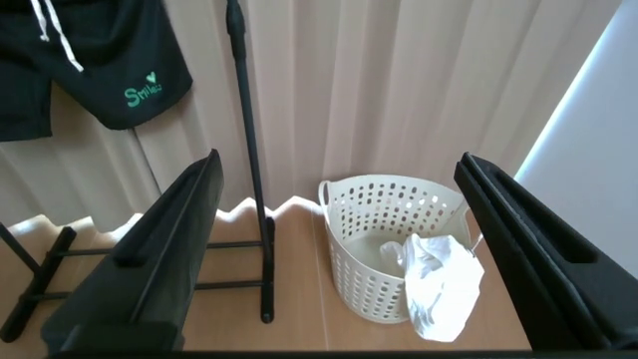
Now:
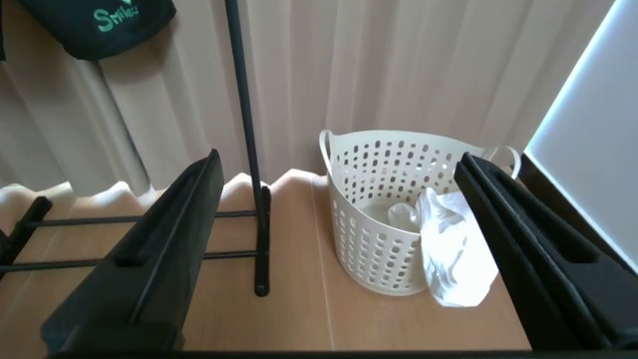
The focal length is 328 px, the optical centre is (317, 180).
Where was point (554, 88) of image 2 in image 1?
[534, 129]
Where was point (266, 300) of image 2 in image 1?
[271, 327]
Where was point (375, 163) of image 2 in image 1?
[369, 201]
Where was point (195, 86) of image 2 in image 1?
[207, 133]
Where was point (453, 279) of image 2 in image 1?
[431, 320]
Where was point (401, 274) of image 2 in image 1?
[389, 308]
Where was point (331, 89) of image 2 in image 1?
[329, 133]
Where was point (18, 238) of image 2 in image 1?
[48, 268]
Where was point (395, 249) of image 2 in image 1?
[383, 289]
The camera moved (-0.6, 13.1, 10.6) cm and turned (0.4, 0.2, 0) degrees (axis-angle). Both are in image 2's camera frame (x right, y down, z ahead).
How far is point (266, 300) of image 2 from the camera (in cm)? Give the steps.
Match in image 1: (271, 327)
Lens distortion: small
Without the rotation = (271, 327) rotated by (-0.4, -0.2, 0) degrees = (270, 330)
Parallax in y = 330 - 300 = 30 px
Pixels from centre = 330 - 180 = 150 px
Depth = (focal length * move down - pixels from centre * move ahead) / parallax = (328 * 13.1 - 150 * 10.6) / 30 = (4296.8 - 1590) / 30 = 2706.8 / 30 = 90.2 cm
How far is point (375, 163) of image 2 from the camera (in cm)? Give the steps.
Match in image 1: (369, 201)
Lens distortion: small
Without the rotation = (369, 201) rotated by (-0.4, -0.2, 0) degrees = (368, 203)
Parallax in y = 203 - 163 = 40 px
Pixels from centre = 203 - 180 = 23 px
Depth = (focal length * move down - pixels from centre * move ahead) / parallax = (328 * 13.1 - 23 * 10.6) / 40 = (4296.8 - 243.8) / 40 = 4053 / 40 = 101.3 cm
